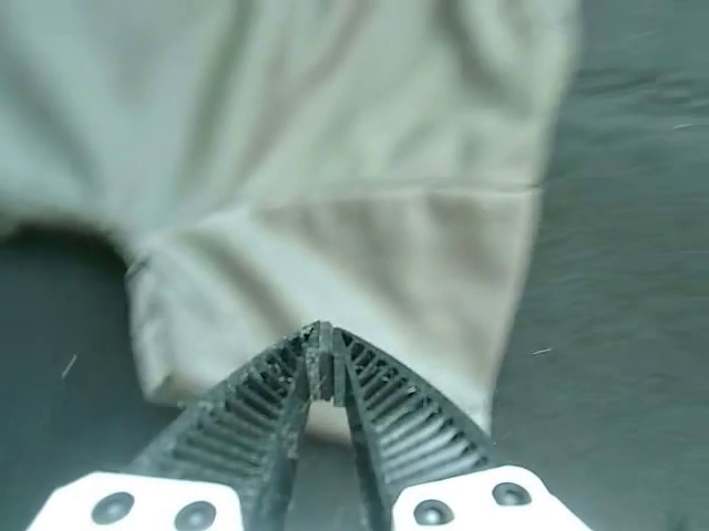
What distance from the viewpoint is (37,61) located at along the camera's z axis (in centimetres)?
16.9

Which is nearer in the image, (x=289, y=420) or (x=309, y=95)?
(x=289, y=420)

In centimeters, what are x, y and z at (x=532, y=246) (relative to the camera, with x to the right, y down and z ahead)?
(7.2, -0.5, 19.9)

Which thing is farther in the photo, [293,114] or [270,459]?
[293,114]

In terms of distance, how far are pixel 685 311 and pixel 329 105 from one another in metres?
0.17

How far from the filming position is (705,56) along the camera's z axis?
0.686ft

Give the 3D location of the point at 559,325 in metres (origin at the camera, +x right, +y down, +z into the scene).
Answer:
(0.084, 0.027, 0.202)

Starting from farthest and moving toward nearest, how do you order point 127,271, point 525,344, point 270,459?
1. point 525,344
2. point 127,271
3. point 270,459

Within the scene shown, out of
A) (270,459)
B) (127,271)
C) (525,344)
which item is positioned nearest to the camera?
(270,459)

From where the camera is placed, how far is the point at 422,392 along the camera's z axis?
0.315ft

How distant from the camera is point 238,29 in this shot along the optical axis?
0.588 feet

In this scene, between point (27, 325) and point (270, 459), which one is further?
point (27, 325)

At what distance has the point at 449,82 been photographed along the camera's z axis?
7.54 inches

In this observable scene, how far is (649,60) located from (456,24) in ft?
0.27

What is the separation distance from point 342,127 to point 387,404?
120mm

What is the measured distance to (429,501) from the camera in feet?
0.23

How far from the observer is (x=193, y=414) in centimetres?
8.9

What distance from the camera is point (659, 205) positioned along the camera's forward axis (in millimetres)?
207

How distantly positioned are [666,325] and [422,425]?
171mm

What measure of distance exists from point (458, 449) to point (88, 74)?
0.17 metres

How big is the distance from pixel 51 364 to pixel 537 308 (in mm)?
178

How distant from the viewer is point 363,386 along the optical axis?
98 millimetres

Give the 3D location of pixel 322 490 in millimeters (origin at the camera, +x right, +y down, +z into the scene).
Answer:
(-9, 84, 184)
